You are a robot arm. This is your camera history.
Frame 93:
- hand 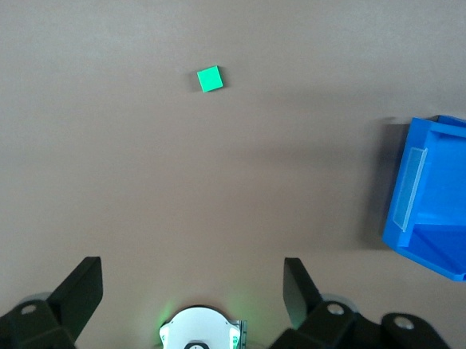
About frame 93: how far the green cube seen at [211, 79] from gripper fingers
Distance is 400 millimeters.

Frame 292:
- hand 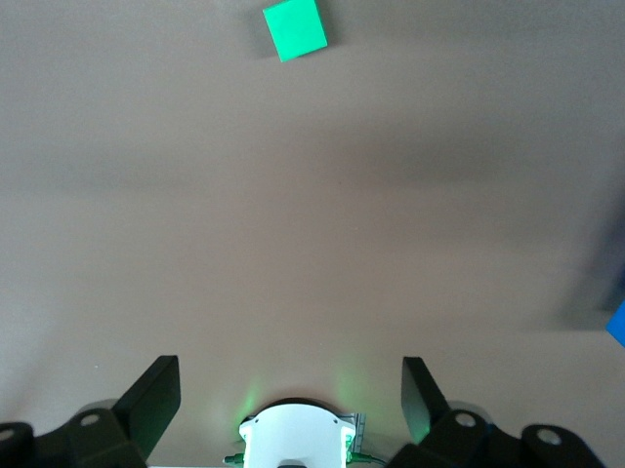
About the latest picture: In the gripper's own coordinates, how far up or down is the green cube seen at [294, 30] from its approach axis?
Go 195 millimeters up.

